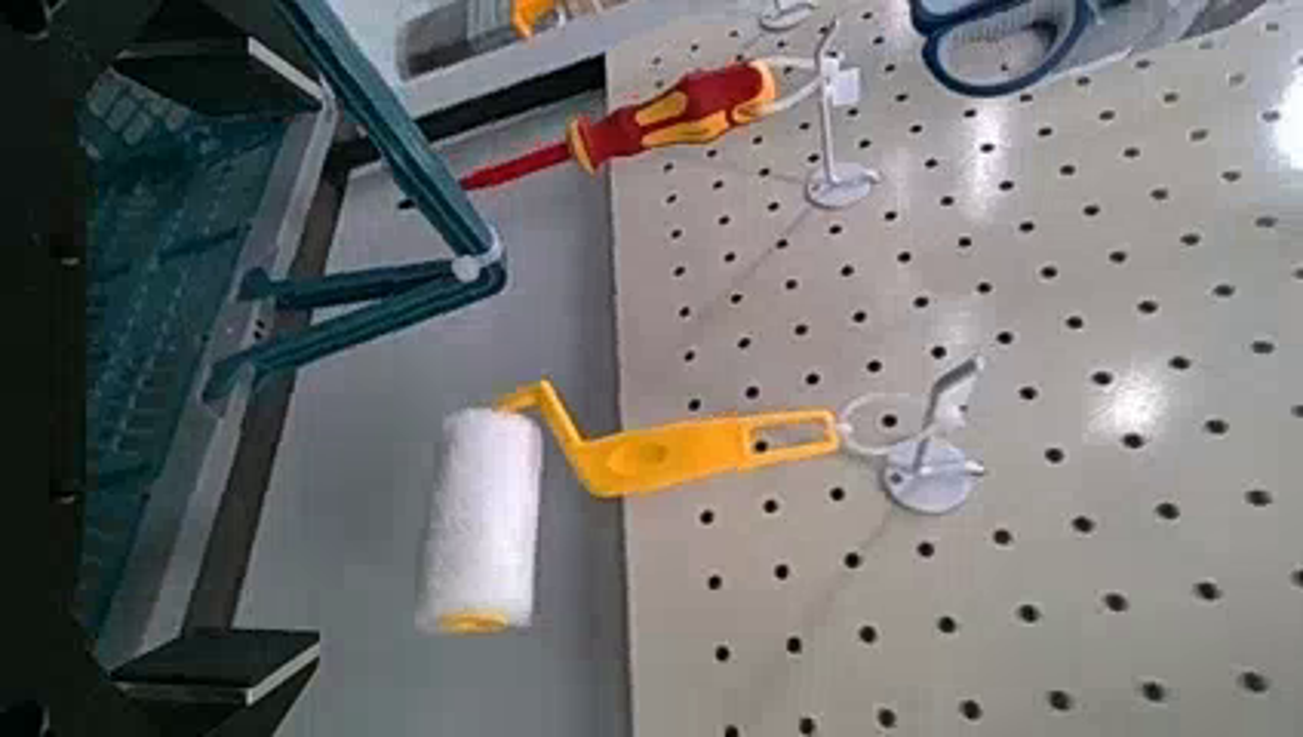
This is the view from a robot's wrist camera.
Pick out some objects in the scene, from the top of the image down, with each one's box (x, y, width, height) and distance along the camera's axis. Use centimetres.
beige pegboard: [608, 3, 695, 734]; 30.1 cm
white pegboard hook: [805, 18, 74, 191]; 36.8 cm
red yellow screwdriver: [458, 61, 319, 129]; 30.3 cm
teal plastic basket: [77, 74, 212, 559]; 33.7 cm
white pegboard hook: [836, 356, 150, 157]; 27.5 cm
yellow paint roller: [415, 381, 424, 252]; 22.4 cm

